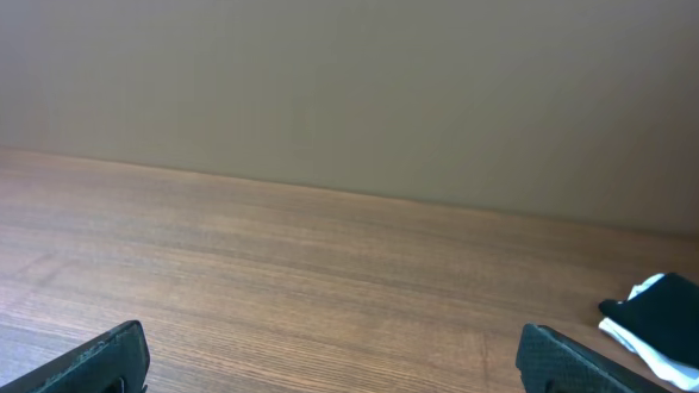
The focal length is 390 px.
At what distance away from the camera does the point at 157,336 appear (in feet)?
1.094

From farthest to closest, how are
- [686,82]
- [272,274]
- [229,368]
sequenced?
[686,82] → [272,274] → [229,368]

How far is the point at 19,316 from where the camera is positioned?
0.344 m

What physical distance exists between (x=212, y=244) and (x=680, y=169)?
0.643 metres

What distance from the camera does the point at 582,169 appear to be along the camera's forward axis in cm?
56.7

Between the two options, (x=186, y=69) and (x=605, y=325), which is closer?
(x=605, y=325)

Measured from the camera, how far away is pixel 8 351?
1.009ft

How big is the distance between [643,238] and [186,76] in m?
0.731

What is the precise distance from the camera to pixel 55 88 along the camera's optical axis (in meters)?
0.657

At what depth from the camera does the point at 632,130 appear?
1.747 ft

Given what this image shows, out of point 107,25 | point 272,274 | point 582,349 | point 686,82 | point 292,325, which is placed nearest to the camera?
point 582,349

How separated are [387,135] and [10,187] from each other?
23.12 inches

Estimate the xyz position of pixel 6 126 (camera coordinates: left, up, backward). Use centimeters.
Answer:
(64.8, 13.2, -71.0)

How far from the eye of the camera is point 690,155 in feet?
1.754

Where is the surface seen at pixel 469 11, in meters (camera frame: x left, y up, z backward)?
(-0.155, 0.239, -0.501)

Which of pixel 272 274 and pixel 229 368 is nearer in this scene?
pixel 229 368

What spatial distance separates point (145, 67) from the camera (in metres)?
0.612

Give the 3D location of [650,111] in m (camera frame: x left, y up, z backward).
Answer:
(-0.401, 0.113, -0.518)

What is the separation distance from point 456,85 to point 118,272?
0.485 metres

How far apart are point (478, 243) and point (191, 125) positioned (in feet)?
1.607

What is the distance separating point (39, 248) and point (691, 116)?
83.2 cm

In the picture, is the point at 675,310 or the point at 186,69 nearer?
the point at 675,310

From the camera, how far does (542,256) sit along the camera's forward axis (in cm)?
50.3
